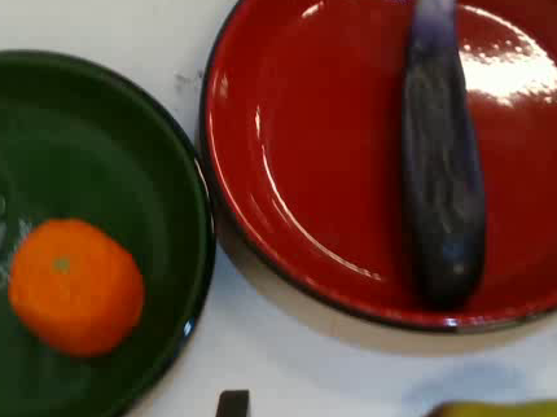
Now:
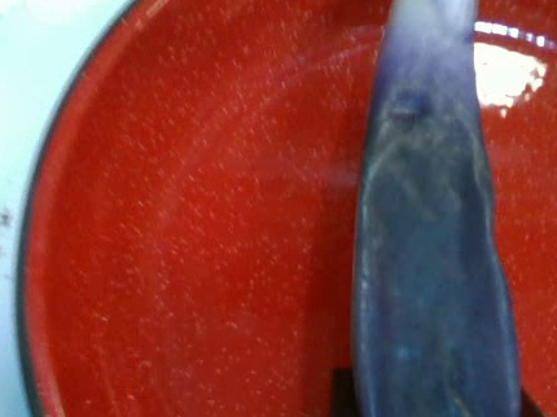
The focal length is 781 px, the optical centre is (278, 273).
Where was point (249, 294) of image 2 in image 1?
[325, 117]
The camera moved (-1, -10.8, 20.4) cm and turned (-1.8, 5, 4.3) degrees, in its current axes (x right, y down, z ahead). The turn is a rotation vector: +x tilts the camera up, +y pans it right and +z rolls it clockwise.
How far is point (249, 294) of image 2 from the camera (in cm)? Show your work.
Match in image 1: (325, 117)
Lens distortion: small
Without the rotation = (325, 117) rotated by (1.8, -5, -4.3) degrees = (244, 91)
Parallax in y = 91 − 294 = -203 px
Pixels from centre = 91 − 273 = -182 px
Depth = (focal length × move down − pixels from centre × move ahead) ÷ parallax = (781 × (-10.8) − (-182) × 20.4) ÷ (-203) = (-8434.8 − (-3712.8)) ÷ (-203) = -4722 ÷ (-203) = 23.3 cm
